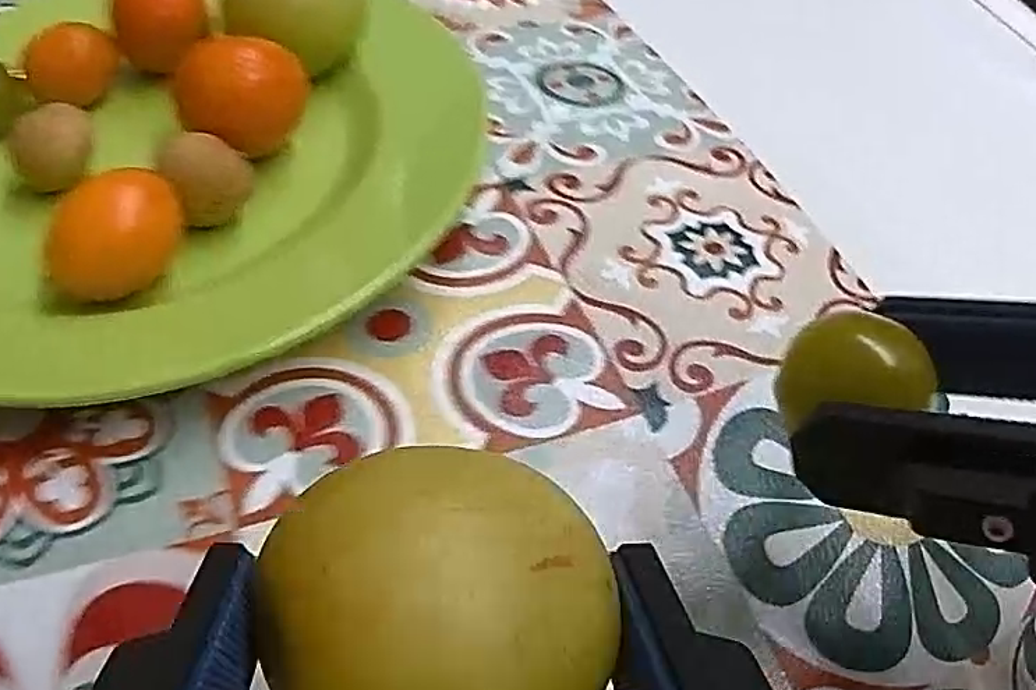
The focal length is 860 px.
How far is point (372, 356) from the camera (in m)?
0.214
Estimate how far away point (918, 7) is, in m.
0.380
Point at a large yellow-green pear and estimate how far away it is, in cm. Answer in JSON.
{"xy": [437, 643], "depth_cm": 9.4}
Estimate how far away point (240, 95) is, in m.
0.230
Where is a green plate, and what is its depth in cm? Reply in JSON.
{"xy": [301, 292], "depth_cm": 20.3}
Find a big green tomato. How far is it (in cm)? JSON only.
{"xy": [297, 9], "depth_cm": 25.4}
